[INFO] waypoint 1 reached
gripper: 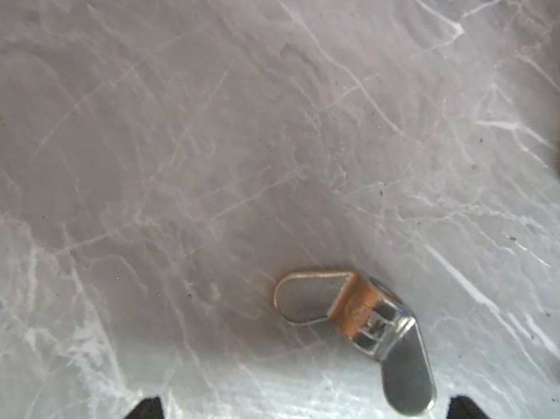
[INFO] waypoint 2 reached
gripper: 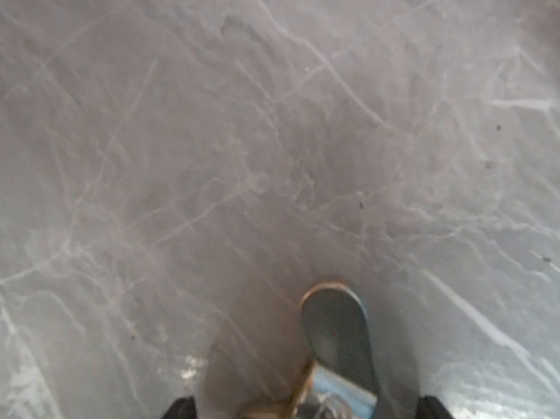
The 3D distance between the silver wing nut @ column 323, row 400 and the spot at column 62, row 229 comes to 0.079 m.
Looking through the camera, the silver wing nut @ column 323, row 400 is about 0.093 m away.
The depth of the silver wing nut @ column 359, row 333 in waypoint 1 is 0.111 m.
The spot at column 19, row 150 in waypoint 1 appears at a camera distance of 0.127 m.
